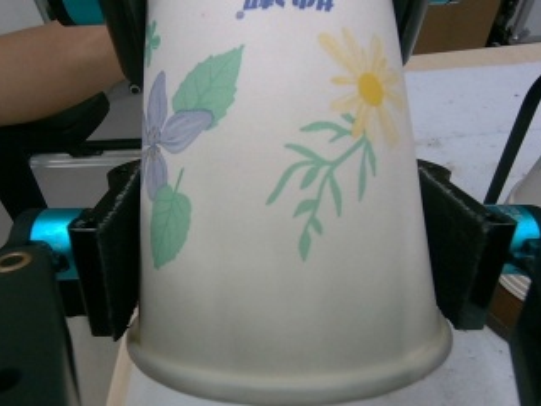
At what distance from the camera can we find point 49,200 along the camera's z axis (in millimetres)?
1328

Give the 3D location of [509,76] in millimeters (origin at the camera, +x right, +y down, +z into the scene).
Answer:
(269, -142, 431)

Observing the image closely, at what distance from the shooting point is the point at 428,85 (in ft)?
1.391

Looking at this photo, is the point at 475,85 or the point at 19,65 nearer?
the point at 19,65

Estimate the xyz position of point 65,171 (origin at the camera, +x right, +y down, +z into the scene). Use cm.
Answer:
(-84.1, -12.8, 144.5)

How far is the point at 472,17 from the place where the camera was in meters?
1.799

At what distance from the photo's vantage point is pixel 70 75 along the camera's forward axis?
30.5 cm

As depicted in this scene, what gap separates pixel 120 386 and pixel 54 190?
1.397 meters

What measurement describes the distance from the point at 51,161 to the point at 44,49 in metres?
1.413

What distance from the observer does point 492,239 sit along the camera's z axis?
72 mm

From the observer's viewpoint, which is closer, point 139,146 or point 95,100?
point 95,100

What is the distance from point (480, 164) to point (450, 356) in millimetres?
180

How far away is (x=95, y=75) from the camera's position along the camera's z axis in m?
0.309

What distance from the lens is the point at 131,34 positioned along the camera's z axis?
0.273 feet

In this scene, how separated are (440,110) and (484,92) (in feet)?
0.219

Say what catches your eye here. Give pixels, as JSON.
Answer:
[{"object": "cup", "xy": [284, 210]}]

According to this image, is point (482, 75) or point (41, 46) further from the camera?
point (482, 75)

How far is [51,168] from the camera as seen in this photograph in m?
1.468
